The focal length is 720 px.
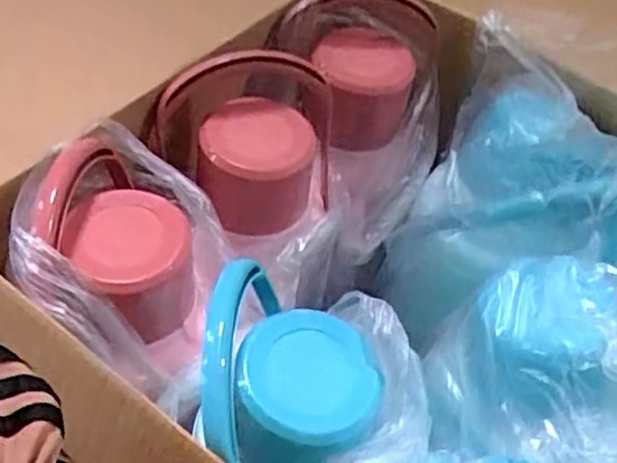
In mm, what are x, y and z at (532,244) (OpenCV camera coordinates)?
(191, 12, 633)

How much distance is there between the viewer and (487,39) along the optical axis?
27.10 inches

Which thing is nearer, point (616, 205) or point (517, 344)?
point (517, 344)

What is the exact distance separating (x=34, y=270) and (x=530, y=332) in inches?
13.19

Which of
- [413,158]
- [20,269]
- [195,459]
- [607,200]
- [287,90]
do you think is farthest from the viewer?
[413,158]

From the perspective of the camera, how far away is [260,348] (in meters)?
0.489

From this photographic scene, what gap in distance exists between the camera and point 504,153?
60.7 cm

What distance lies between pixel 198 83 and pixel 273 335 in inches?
9.04

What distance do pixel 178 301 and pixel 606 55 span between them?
419 millimetres

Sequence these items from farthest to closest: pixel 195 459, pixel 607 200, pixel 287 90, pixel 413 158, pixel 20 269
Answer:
pixel 413 158 → pixel 287 90 → pixel 607 200 → pixel 20 269 → pixel 195 459

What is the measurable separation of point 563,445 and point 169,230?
1.003 ft

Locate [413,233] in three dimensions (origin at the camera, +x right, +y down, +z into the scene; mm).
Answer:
(102, 2, 710)

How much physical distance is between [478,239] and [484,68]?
0.556 ft

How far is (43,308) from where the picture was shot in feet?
1.491

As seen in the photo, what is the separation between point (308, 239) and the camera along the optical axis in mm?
628

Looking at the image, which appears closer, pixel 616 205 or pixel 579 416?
pixel 579 416

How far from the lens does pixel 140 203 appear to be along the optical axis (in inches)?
21.35

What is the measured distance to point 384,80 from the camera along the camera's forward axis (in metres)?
0.692

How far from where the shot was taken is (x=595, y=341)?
48.0cm

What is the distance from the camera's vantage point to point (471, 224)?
634mm

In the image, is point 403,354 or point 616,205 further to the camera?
point 616,205

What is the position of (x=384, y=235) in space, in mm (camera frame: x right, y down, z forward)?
(75, 5, 728)

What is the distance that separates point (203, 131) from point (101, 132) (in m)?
0.105
